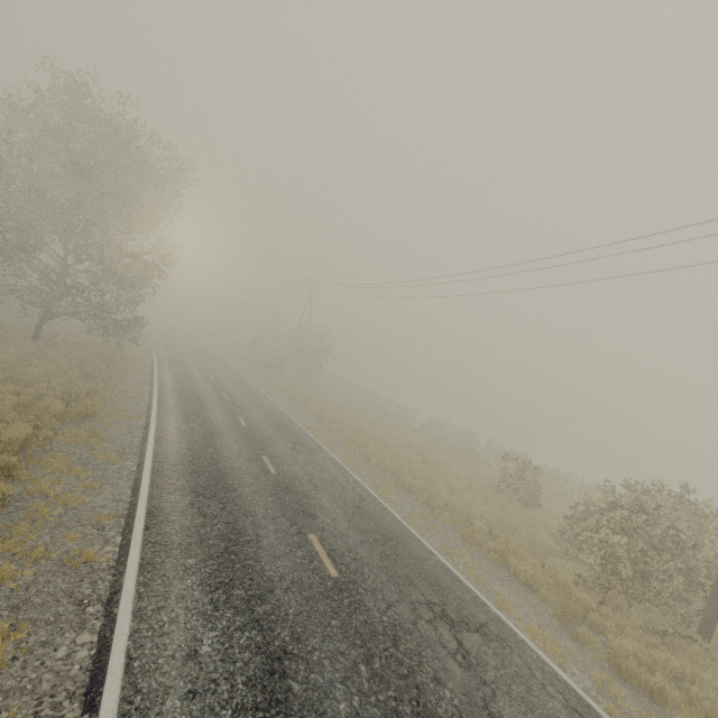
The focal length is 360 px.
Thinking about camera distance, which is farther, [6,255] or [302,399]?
[302,399]

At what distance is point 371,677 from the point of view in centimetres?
521

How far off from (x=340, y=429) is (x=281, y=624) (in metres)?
15.9

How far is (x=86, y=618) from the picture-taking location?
5090mm

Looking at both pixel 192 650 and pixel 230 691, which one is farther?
pixel 192 650

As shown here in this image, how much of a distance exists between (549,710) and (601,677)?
7.13 feet

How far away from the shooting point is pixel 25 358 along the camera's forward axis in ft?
55.8

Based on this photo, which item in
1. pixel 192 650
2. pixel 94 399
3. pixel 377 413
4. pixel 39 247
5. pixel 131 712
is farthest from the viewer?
pixel 377 413

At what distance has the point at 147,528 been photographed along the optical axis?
720 centimetres

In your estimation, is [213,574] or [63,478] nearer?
[213,574]

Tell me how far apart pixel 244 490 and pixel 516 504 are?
12.5m

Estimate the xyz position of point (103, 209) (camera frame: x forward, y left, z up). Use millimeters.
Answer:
(17656, 12552, 7366)

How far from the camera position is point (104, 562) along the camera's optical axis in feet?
20.4

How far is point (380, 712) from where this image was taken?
472 cm

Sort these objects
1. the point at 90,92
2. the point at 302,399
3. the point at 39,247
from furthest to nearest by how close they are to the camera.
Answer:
the point at 302,399 > the point at 39,247 > the point at 90,92

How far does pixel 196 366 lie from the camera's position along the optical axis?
2889cm

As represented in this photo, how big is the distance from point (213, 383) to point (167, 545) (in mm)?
18197

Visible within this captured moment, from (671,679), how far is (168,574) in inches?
419

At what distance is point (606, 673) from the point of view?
7160 mm

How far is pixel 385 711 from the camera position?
15.6 feet

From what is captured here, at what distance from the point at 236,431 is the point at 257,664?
1074cm
